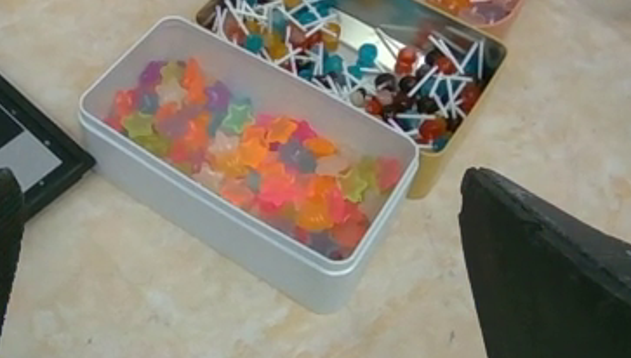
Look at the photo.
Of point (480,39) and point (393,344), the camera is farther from point (480,39).
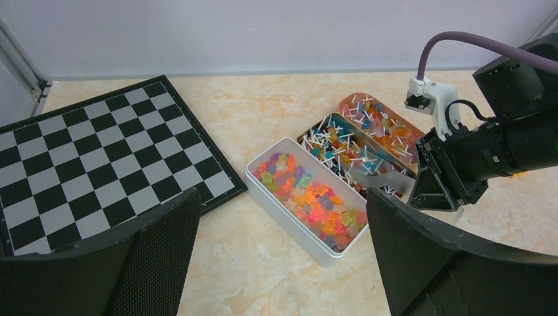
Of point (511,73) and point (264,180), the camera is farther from point (264,180).
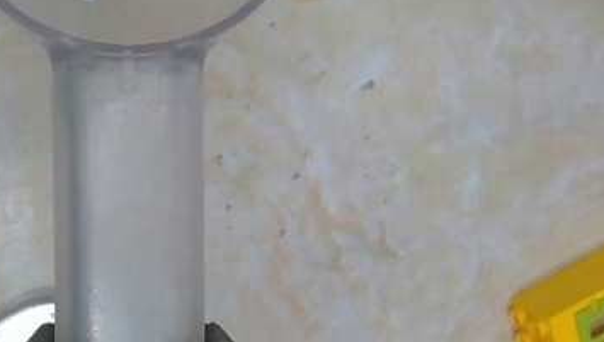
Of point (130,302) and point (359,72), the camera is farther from point (359,72).
